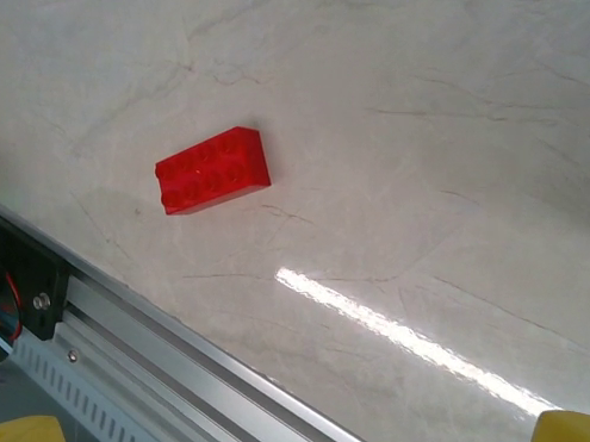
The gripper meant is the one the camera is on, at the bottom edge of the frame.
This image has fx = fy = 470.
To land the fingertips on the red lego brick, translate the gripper four centimetres left, one centimetre up and seventeen centimetres forward.
